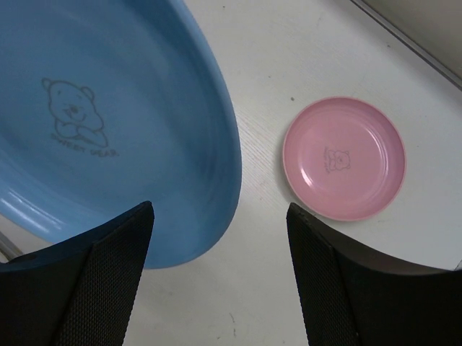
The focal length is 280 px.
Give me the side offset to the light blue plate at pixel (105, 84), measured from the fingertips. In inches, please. left 2.4 inches
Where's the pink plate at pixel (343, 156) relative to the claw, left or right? right
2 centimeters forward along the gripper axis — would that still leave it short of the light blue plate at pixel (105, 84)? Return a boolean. true
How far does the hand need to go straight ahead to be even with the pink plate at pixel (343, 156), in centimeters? 24.8 centimeters
